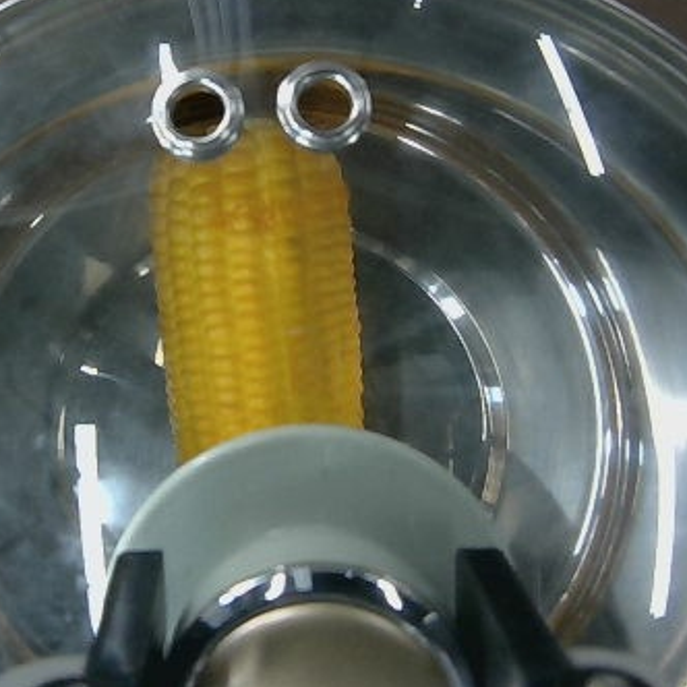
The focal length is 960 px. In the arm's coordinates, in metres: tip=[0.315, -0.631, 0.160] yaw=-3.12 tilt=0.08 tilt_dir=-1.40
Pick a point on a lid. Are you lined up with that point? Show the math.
Lid: at (625, 317)
Spot straight below the gripper: (309, 603)
Offset right in the image ~ 0.084 m
Offset up in the image ~ 0.039 m
Image right, in the arm's axes = (cos(yaw), sin(yaw)) = (cos(-3.12), sin(-3.12)) = (-1.000, -0.022)
Image up, in the arm's axes = (-sin(yaw), cos(yaw)) = (0.022, -1.000)
Move = offset right * image right + offset up * image up = 0.084 * (-1.000, -0.022) + 0.039 * (0.022, -1.000) = (-0.083, -0.041) m
New position = tip + move = (0.315, -0.631) + (-0.083, -0.041) = (0.232, -0.672) m
Length of the move = sqrt((-0.083)**2 + (-0.041)**2) = 0.093 m
Lined up (within 0.02 m)? 0.093 >= 0.02, so no
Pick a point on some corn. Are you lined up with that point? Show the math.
Corn: at (253, 224)
Spot straight below the gripper: (309, 603)
Offset right in the image ~ -0.009 m
Offset up in the image ~ 0.064 m
Image right, in the arm's axes = (cos(yaw), sin(yaw)) = (cos(-3.12), sin(-3.12)) = (-1.000, -0.022)
Image up, in the arm's axes = (-sin(yaw), cos(yaw)) = (0.022, -1.000)
Move = offset right * image right + offset up * image up = -0.009 * (-1.000, -0.022) + 0.064 * (0.022, -1.000) = (0.010, -0.064) m
New position = tip + move = (0.315, -0.631) + (0.010, -0.064) = (0.325, -0.695) m
Length of the move = sqrt(0.010**2 + (-0.064)**2) = 0.065 m
Lined up (within 0.02 m)? 0.065 >= 0.02, so no
